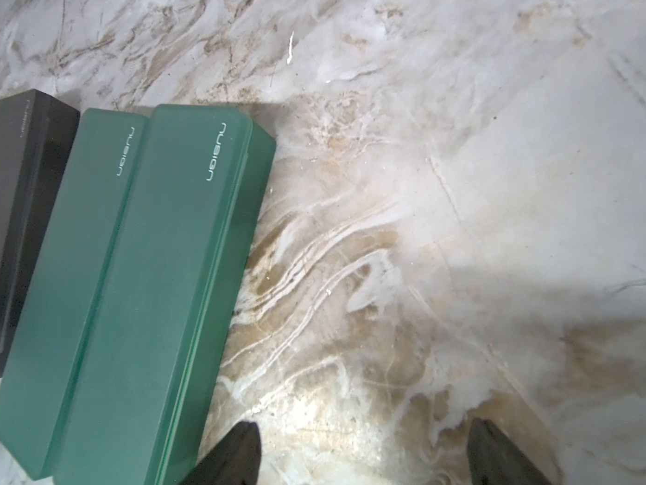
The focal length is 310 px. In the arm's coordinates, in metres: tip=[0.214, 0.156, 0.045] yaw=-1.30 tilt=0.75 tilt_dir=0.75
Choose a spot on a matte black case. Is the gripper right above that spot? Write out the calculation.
Matte black case: at (34, 124)
Where the gripper would land: (401, 408)
Error right in the image: about -0.262 m
Error up in the image: about 0.161 m
Image right, in the arm's axes = (cos(yaw), sin(yaw)) = (cos(-1.30), sin(-1.30)) = (0.267, -0.964)
Image up, in the arm's axes = (-sin(yaw), cos(yaw)) = (0.964, 0.267)
Move = error right * image right + error up * image up = -0.262 * (0.267, -0.964) + 0.161 * (0.964, 0.267) = (0.085, 0.296) m
New position = tip + move = (0.214, 0.156) + (0.085, 0.296) = (0.299, 0.452) m
Length of the move = sqrt(0.085^2 + 0.296^2) = 0.308 m
Lined up (within 0.02 m)? 0.308 >= 0.02, so no
